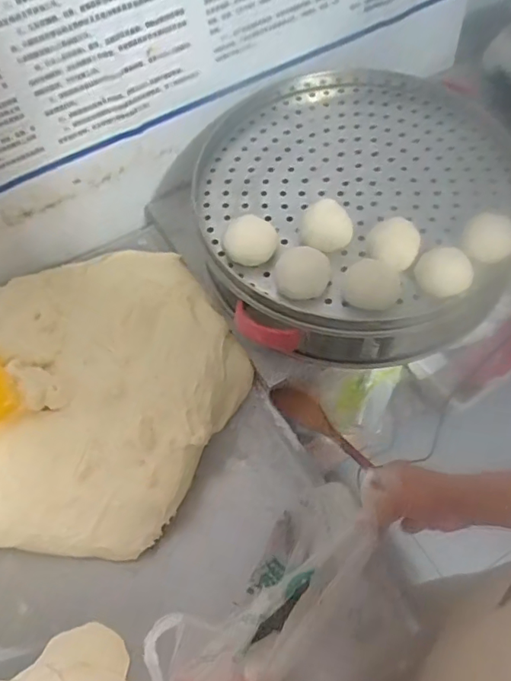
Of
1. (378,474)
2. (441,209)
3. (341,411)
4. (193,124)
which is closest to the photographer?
(378,474)

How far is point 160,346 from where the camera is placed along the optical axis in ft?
2.244

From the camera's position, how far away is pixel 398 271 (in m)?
0.683

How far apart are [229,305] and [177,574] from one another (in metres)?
0.393

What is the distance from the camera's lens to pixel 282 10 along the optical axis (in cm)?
82.3

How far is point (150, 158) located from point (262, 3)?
0.260 m

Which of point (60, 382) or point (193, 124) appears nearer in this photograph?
point (60, 382)

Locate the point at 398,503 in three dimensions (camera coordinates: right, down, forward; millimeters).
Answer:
(145, 166, 483)

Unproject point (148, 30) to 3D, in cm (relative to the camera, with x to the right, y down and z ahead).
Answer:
(-12.8, -37.9, 73.6)

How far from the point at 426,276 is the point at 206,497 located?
0.421 m

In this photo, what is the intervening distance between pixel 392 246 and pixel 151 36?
0.407m

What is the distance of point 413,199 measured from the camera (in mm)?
780

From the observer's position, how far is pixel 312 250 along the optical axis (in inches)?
27.50

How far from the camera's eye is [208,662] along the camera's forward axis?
416mm

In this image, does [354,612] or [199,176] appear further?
[199,176]

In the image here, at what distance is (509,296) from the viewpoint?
1.095m

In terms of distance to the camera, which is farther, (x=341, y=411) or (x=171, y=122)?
(x=341, y=411)

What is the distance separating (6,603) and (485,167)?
916 millimetres

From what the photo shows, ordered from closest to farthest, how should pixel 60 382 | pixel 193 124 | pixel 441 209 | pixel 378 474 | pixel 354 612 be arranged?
1. pixel 378 474
2. pixel 354 612
3. pixel 60 382
4. pixel 441 209
5. pixel 193 124

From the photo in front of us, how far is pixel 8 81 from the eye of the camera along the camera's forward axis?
0.706m

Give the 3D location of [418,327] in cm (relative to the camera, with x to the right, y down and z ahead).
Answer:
(21.9, -1.3, 67.3)

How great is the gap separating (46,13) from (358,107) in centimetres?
44.8

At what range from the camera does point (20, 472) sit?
24.87 inches
